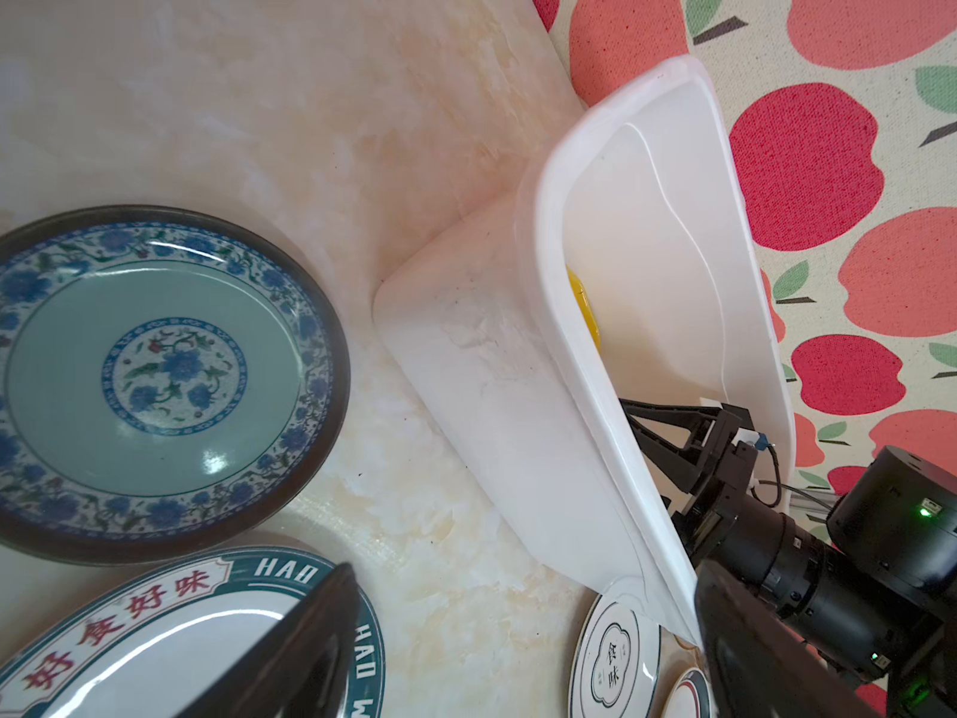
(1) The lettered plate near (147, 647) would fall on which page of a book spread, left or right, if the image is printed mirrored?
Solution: right
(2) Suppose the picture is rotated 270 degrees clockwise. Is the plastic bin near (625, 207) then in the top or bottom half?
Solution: top
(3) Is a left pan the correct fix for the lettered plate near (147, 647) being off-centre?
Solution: yes
